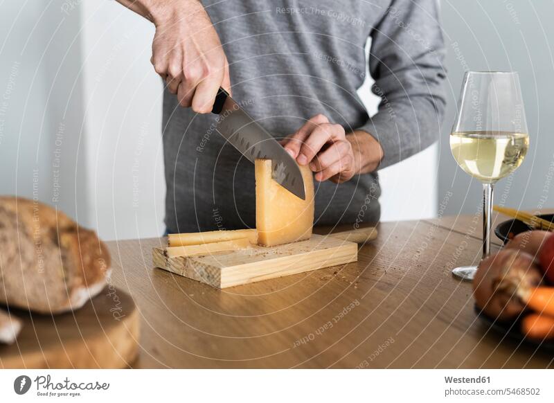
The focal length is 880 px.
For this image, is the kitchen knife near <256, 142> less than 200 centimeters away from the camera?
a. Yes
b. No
a

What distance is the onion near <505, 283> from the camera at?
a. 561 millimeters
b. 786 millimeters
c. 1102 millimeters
b

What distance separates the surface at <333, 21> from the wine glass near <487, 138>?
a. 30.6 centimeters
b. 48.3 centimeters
b

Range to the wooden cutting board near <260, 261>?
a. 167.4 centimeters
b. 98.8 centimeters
b

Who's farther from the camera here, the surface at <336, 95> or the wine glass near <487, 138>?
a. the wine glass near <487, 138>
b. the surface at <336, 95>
b

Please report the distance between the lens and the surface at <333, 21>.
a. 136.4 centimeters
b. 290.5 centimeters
a

